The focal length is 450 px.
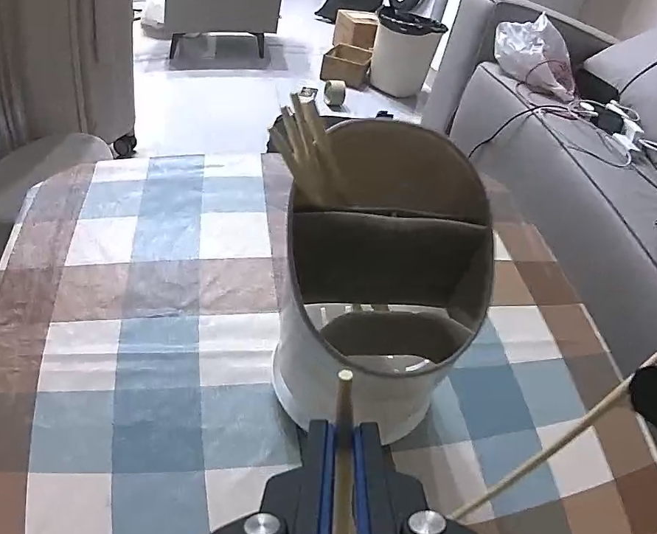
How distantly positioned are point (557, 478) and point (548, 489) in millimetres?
15

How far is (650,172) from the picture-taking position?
0.77m

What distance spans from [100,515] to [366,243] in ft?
0.76

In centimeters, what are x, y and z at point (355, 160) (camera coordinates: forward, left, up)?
(24.1, -1.4, 5.8)

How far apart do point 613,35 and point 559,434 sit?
66.47 inches

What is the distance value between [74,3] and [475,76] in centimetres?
92.5

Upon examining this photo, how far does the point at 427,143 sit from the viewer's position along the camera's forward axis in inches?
9.61

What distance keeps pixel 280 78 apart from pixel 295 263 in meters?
1.47

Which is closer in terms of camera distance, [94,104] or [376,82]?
[94,104]

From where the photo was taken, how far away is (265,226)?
0.43 meters

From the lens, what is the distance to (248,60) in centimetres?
162.3

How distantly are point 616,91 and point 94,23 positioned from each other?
3.878ft

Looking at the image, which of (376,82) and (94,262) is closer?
(94,262)

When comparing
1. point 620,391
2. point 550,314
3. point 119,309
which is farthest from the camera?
point 550,314

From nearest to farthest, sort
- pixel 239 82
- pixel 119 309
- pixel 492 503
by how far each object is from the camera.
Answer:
pixel 492 503 → pixel 119 309 → pixel 239 82

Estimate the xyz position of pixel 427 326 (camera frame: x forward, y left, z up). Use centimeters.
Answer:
(23.5, -5.2, -3.1)

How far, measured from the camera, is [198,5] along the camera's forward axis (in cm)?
142.6

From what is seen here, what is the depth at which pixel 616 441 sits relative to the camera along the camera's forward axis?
12.82 inches

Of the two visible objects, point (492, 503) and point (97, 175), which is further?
point (97, 175)

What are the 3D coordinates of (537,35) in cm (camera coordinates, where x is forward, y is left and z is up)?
(90.4, -48.5, 57.1)

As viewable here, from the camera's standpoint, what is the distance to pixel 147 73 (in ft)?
4.78

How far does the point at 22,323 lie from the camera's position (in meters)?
0.31

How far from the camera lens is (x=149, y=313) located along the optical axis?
13.47 inches
